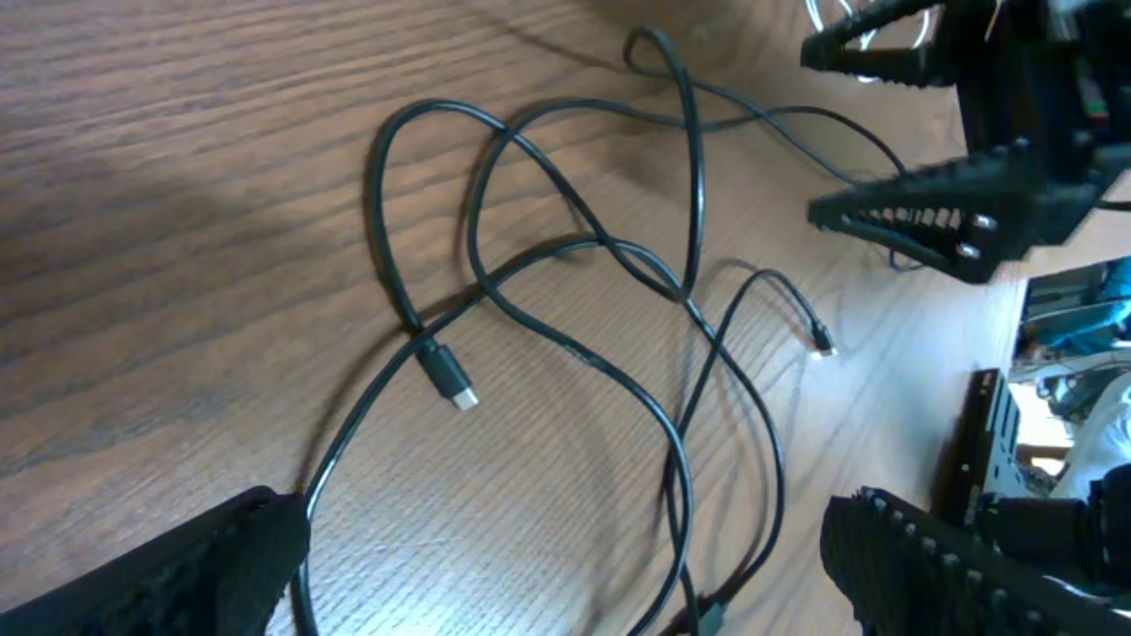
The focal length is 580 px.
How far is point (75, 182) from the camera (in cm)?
17.2
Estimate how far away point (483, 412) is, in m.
0.24
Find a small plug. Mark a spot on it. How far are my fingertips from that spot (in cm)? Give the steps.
Where the fingertips would meet: pixel (564, 521), depth ≈ 9.5 cm
Small plug: pixel (449, 378), depth ≈ 22.6 cm
Forward = object depth − fingertip depth = 22.6 − 9.5 = 13.1 cm
Right of the fingertips ≈ -4.6 cm
Down from the fingertips ≈ -1.0 cm
Straight-line distance = √(forward² + right² + down²) = √(13.1² + (-4.6)² + (-1.0)²) = 13.9 cm
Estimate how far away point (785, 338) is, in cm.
39.0
